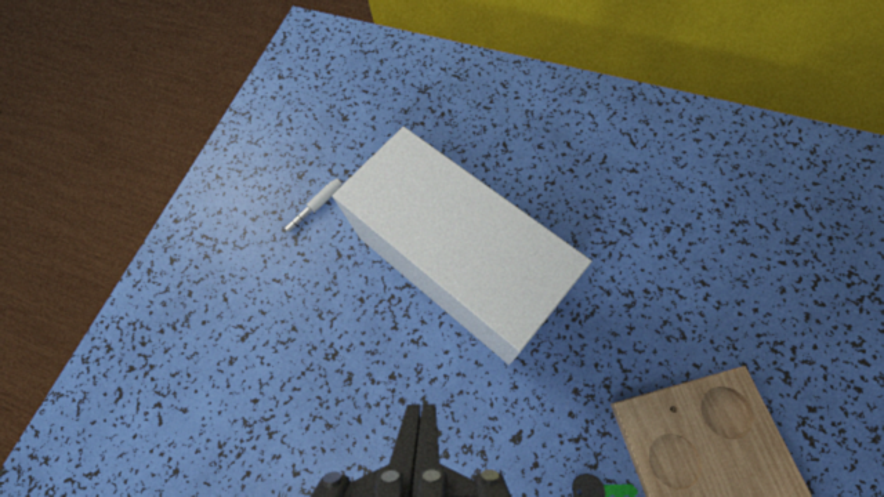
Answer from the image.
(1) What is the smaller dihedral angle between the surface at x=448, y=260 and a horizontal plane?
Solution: Approximately 0 degrees.
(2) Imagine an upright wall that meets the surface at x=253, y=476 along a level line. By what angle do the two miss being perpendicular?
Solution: Approximately 0 degrees.
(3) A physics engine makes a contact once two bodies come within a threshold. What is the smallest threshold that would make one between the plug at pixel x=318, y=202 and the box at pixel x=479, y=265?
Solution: Approximately 5 cm.
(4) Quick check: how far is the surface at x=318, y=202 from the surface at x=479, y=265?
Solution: Approximately 19 cm.
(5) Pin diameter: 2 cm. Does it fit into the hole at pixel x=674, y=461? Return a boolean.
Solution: True
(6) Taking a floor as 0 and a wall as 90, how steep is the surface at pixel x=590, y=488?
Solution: Approximately 0 degrees.
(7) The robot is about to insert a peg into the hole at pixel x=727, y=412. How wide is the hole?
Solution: Approximately 4 cm.
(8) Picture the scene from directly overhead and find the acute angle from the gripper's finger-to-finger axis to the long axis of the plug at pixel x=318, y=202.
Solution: Approximately 47 degrees.
